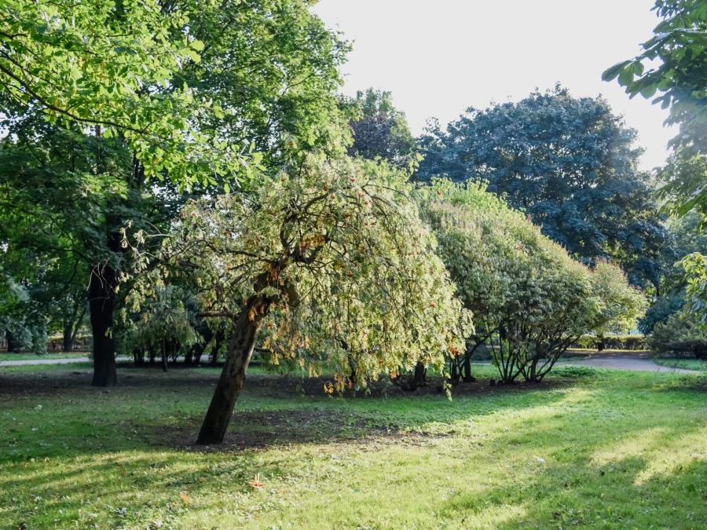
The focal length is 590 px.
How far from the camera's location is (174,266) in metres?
9.60

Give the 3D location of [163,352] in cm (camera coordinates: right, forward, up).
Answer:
(-776, 2463, -360)

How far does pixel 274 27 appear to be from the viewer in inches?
660

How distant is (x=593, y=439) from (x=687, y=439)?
1.42 metres

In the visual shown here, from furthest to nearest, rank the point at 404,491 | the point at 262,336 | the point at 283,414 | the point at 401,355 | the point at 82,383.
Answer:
1. the point at 82,383
2. the point at 283,414
3. the point at 262,336
4. the point at 401,355
5. the point at 404,491

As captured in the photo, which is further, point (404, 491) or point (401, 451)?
point (401, 451)

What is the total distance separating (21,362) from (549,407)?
1052 inches

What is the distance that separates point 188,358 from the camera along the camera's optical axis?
29.0 meters

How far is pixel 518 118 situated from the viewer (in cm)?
3532

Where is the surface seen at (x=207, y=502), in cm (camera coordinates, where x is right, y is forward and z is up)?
(-156, 644, -255)

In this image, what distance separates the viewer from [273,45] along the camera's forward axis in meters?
16.8

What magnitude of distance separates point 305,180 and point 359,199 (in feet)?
3.15

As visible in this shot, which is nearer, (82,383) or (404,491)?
(404,491)

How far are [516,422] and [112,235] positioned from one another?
11.9 meters

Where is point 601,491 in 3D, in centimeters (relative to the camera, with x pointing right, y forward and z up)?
(279, 651, -255)

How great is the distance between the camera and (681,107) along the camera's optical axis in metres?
4.68

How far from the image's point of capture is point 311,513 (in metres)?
6.08

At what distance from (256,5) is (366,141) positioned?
1502 cm

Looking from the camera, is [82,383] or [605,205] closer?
[82,383]

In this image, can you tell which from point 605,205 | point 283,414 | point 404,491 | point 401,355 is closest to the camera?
point 404,491

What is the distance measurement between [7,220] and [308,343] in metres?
9.40

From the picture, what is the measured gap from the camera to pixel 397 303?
24.5 ft

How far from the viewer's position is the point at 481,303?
1671 cm
